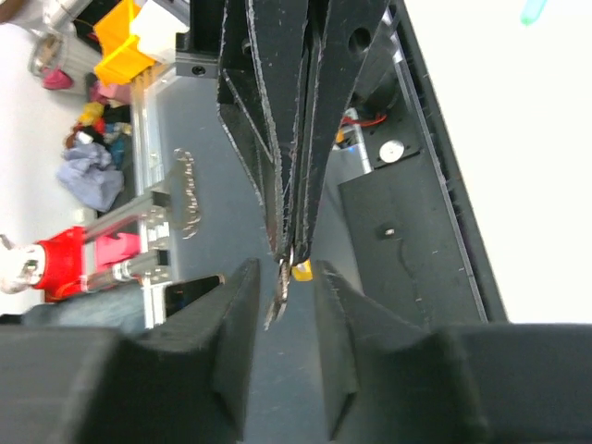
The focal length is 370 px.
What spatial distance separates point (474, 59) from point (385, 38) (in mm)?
144

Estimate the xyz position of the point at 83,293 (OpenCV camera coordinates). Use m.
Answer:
(-0.492, 0.171, 0.844)

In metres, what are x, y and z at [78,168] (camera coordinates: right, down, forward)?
(-1.278, -0.307, 2.137)

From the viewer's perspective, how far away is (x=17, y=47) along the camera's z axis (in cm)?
218.7

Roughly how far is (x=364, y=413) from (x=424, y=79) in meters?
0.49

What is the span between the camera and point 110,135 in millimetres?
2231

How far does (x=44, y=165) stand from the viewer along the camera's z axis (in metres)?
2.11

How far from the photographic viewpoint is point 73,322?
2.736ft

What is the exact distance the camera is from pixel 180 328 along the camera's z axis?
77mm

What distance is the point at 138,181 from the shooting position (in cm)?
79.2

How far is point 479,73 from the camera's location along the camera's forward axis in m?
0.44

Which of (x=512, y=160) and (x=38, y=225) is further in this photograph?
(x=38, y=225)

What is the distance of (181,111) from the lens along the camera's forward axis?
73.8 cm

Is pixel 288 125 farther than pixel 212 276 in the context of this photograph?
No

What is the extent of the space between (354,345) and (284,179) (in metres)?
0.07

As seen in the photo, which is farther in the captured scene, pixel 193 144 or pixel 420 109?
pixel 193 144

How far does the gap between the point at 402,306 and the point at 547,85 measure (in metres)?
0.30

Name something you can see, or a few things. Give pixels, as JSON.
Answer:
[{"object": "yellow keyring", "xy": [302, 270]}]
